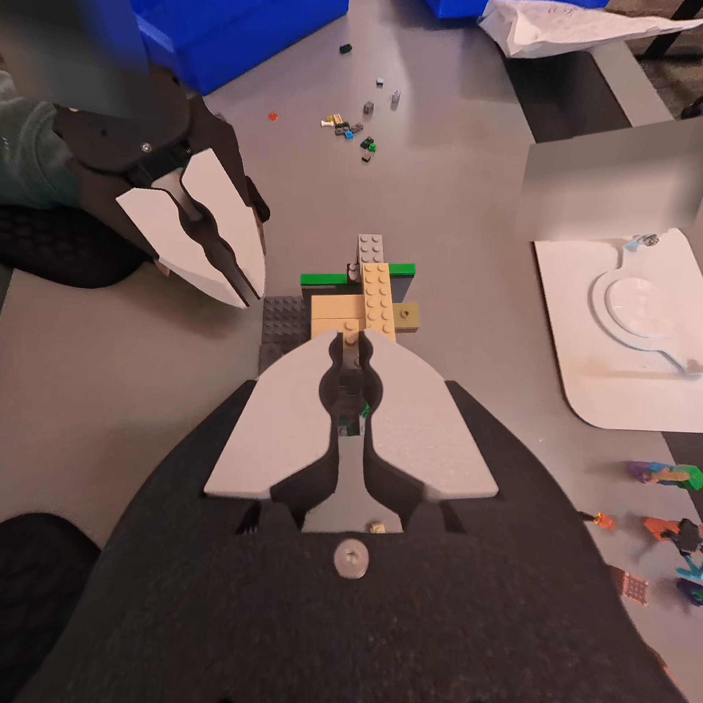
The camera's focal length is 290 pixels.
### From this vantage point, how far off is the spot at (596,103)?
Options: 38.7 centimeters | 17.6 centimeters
38.7 centimeters

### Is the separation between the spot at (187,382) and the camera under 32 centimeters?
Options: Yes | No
Yes

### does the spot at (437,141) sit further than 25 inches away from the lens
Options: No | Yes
No

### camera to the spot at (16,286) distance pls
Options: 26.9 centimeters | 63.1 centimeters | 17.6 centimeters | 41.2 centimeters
26.9 centimeters

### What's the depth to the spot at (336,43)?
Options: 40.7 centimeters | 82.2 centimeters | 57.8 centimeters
40.7 centimeters

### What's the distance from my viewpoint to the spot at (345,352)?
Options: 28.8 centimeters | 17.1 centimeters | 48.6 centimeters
17.1 centimeters

